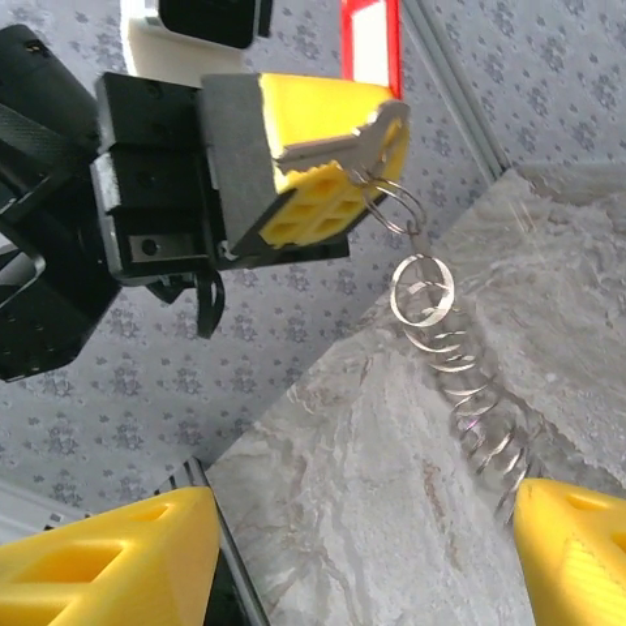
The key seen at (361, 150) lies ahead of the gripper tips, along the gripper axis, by 0.082 metres.
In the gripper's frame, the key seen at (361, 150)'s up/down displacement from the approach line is 0.052 metres up.
